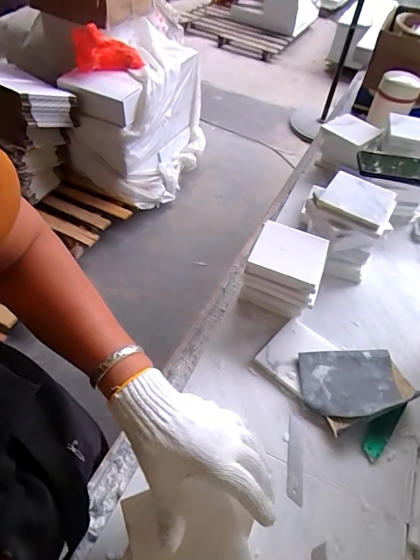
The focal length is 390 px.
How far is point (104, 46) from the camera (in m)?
1.553
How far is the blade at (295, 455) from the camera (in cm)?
48.8
